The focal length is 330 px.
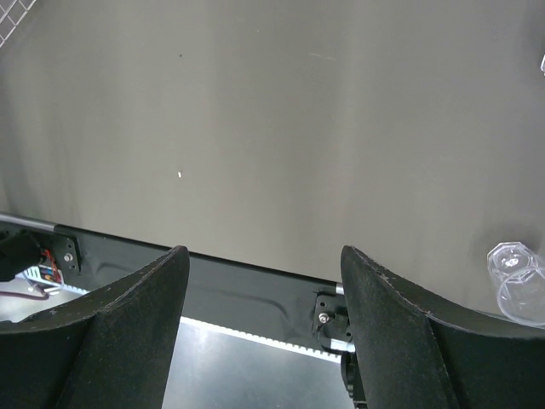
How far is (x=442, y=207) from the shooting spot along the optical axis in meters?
0.375

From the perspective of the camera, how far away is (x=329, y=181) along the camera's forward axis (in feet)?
1.316

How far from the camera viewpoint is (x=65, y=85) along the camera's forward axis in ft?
1.503

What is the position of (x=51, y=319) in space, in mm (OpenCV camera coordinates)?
(-48, 24, 71)

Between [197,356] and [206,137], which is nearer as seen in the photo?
[206,137]

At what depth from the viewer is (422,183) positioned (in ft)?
1.218

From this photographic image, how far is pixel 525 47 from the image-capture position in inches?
11.94

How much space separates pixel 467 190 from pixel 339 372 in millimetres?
321

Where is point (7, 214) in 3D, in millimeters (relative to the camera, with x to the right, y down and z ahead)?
(-473, 12, 588)

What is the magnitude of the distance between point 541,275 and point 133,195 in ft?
1.740

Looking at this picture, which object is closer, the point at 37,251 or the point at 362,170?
the point at 362,170

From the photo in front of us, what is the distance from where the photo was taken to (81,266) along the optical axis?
577 millimetres

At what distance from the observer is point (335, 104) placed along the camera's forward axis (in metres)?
0.368

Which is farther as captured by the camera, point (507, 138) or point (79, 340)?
point (507, 138)

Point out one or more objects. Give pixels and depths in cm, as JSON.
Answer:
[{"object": "table", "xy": [264, 251], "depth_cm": 46.3}]

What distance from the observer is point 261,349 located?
1.721ft

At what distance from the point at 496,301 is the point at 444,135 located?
214mm
